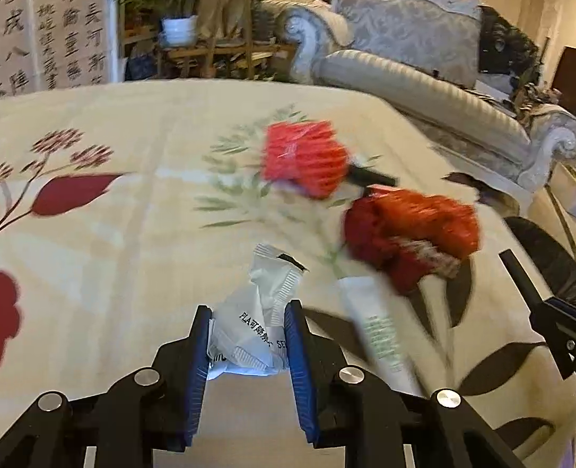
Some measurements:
| depth at point [232, 82] (cm) | 45.0 |
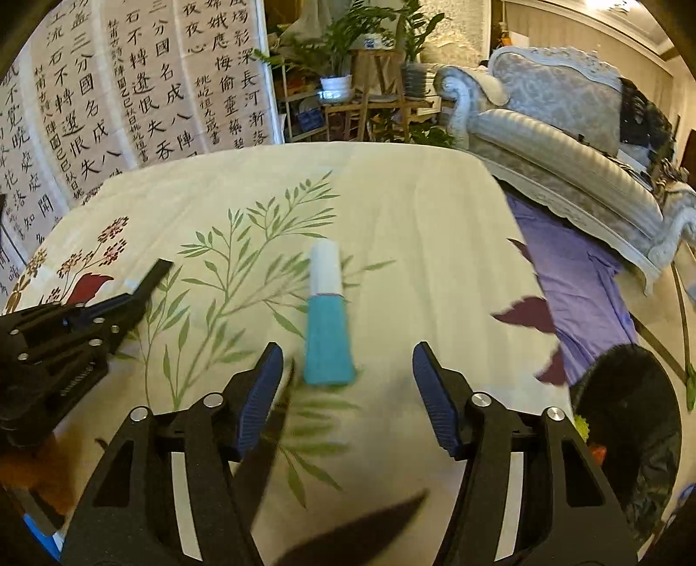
| depth at point [280, 150] (cm) | 32.7 |
